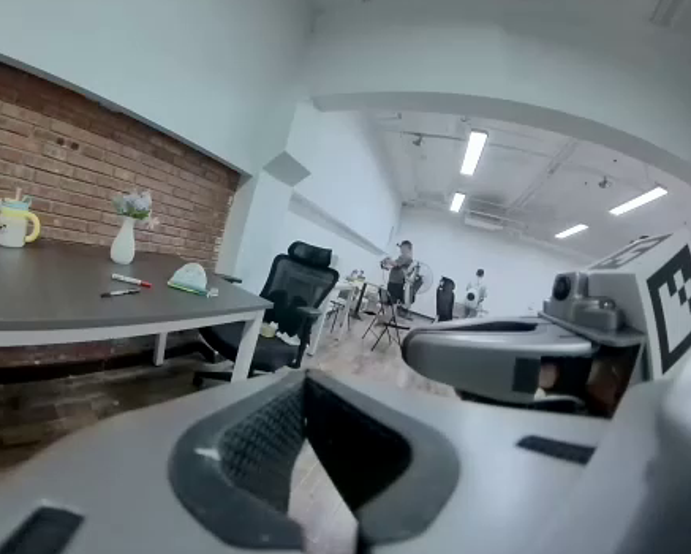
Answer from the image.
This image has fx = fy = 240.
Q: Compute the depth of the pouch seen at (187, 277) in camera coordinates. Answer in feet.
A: Approximately 2.6 ft
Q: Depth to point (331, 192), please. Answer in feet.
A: Approximately 8.5 ft
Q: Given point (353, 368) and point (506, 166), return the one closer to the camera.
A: Point (353, 368)
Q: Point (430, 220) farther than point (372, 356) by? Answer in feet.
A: Approximately 9.2 ft
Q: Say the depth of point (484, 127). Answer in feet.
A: Approximately 8.6 ft
